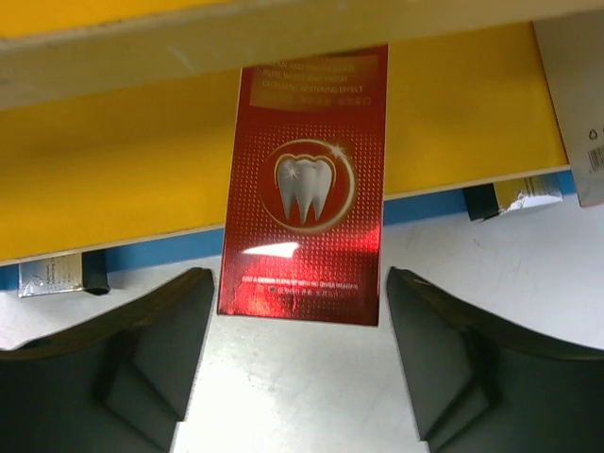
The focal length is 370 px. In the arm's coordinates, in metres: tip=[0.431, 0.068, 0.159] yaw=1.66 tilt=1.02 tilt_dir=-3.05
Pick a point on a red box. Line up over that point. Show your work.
Red box: pixel (303, 230)
Spot straight below the gripper: (292, 272)
Offset right in the picture ≈ 0.004 m
Offset up in the picture ≈ 0.014 m
Picture right, in the arm's axes = (cos(yaw), sin(yaw)) = (cos(1.66), sin(1.66)) = (-0.089, 0.996)
Picture up, in the arm's axes = (-sin(yaw), cos(yaw)) = (-0.996, -0.089)
Move = offset right × picture right + offset up × picture up = 0.004 × (-0.089, 0.996) + 0.014 × (-0.996, -0.089) = (-0.014, 0.003) m
Target = tip + move = (0.431, 0.068) + (-0.014, 0.003) = (0.417, 0.071) m
Length of the move = √((-0.014)² + 0.003²) = 0.014 m
Lined up before moving (within 0.02 m)? 0.014 < 0.02, so yes
